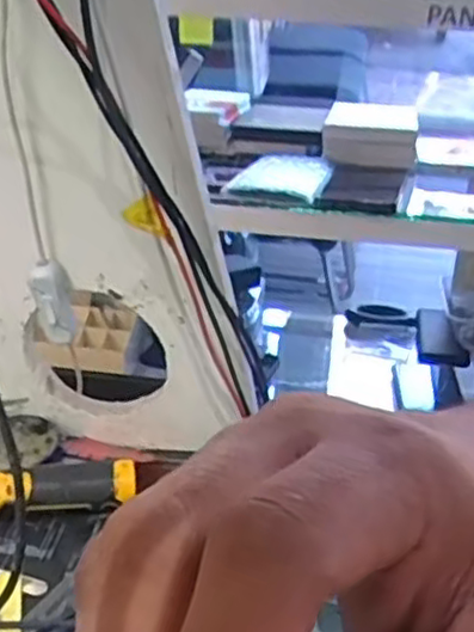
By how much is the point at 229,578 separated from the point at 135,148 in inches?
12.74

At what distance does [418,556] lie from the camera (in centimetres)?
15.8

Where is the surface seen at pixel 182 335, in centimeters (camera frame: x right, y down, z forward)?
(-3.6, 1.3, 52.9)

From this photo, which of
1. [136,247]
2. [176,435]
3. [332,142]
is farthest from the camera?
[332,142]

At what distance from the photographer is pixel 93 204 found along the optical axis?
0.49 m

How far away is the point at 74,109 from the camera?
45.3cm

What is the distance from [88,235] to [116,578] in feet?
1.27

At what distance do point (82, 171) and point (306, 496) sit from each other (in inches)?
14.98

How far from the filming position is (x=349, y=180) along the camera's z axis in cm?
87.7

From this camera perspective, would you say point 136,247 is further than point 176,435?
No

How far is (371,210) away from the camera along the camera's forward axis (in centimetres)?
71.8

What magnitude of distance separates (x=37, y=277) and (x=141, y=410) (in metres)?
0.13

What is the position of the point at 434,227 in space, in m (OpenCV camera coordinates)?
(0.182, -0.081, 0.731)

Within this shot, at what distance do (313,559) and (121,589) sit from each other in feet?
0.11

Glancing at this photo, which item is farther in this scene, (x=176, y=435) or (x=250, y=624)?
(x=176, y=435)

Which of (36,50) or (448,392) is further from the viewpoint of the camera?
(448,392)

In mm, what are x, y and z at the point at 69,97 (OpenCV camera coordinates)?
(-93, -121, 447)

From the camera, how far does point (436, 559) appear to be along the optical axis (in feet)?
0.53

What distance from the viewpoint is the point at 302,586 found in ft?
0.40

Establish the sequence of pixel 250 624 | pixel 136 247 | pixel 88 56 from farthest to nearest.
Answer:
1. pixel 136 247
2. pixel 88 56
3. pixel 250 624

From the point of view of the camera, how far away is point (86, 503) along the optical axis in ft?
1.69

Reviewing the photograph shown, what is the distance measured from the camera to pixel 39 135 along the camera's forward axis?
0.47 metres

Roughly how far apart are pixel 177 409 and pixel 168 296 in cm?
9.4
